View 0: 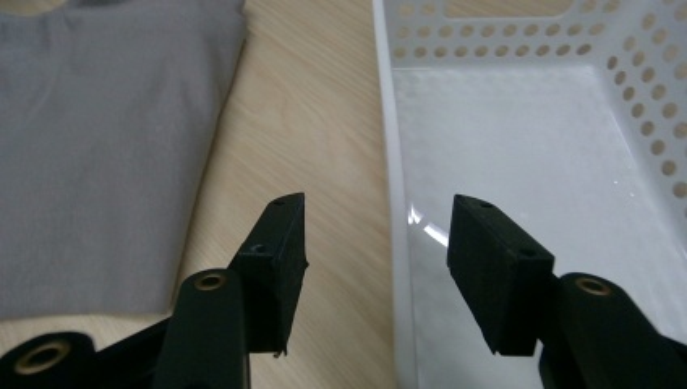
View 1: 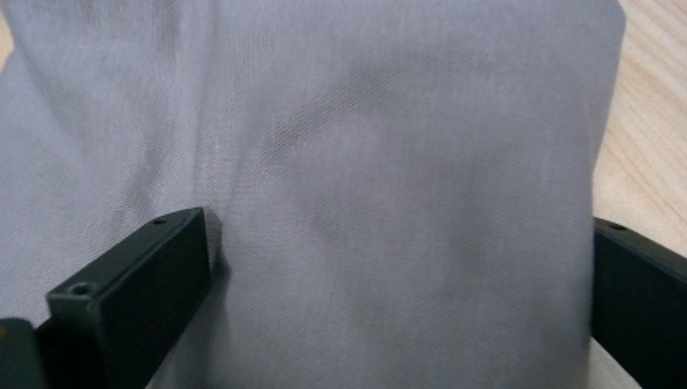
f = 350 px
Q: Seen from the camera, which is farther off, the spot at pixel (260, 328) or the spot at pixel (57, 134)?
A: the spot at pixel (57, 134)
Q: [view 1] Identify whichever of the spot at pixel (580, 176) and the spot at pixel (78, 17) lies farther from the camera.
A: the spot at pixel (78, 17)
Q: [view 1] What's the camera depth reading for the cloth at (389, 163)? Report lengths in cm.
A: about 7.7cm
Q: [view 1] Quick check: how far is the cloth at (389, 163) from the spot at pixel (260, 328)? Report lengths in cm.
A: about 4.5cm
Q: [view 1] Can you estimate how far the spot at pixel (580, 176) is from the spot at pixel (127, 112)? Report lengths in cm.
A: about 11.1cm
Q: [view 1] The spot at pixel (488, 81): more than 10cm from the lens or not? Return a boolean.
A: false
